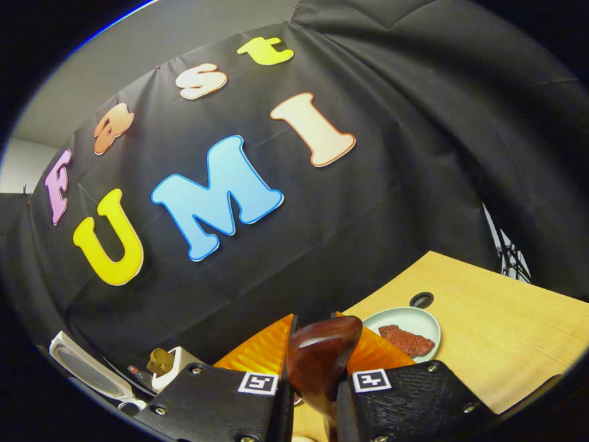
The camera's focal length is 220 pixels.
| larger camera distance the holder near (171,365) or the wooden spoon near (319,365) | The holder |
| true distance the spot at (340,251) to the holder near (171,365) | 581 millimetres |
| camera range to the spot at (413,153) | 571 millimetres |
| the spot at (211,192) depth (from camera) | 592 millimetres |
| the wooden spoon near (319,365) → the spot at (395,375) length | 32 millimetres |
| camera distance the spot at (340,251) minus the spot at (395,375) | 538 millimetres |
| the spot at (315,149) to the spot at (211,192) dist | 337 millimetres |
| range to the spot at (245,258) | 589 millimetres |
